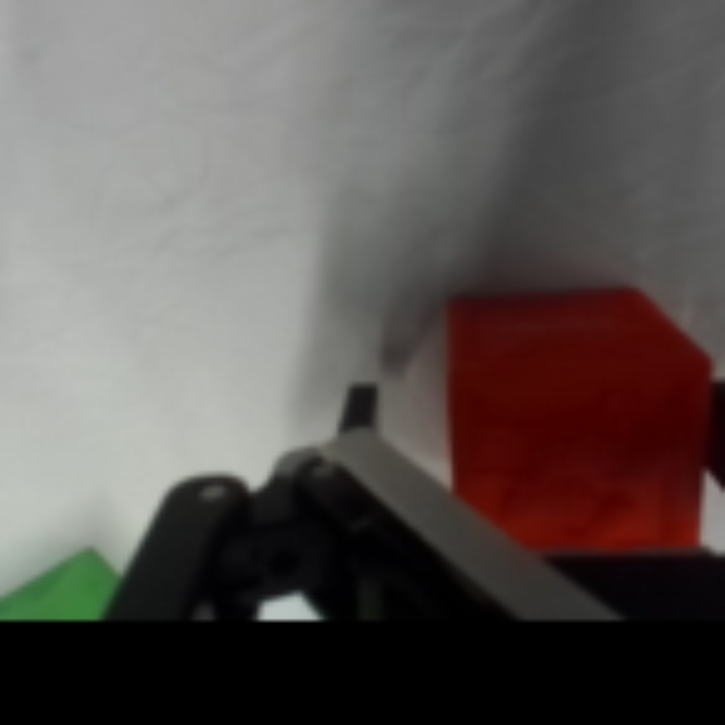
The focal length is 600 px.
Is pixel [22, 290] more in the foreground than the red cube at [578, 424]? No
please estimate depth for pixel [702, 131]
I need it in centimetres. About 14.2 centimetres.
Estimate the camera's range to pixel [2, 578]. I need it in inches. Approximately 8.6 inches.
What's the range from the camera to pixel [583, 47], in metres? I'd say 0.140 metres.
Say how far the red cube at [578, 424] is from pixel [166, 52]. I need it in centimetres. I'd say 13.6 centimetres.
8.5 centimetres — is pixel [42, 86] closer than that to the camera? No
